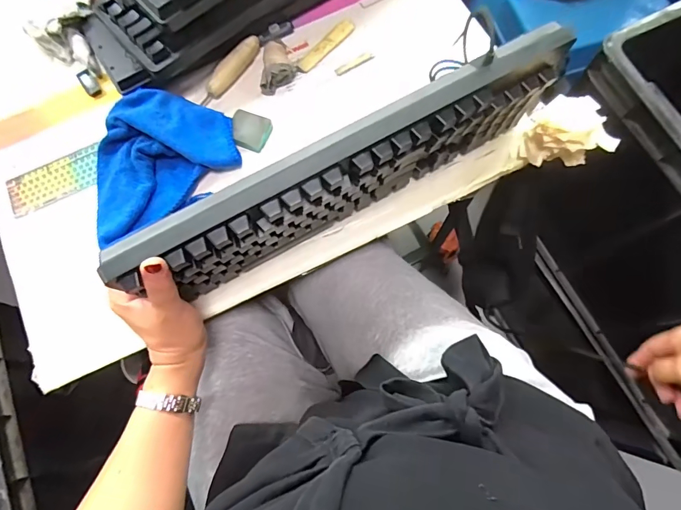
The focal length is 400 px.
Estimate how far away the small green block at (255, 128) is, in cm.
48.3
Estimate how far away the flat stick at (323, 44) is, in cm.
52.2
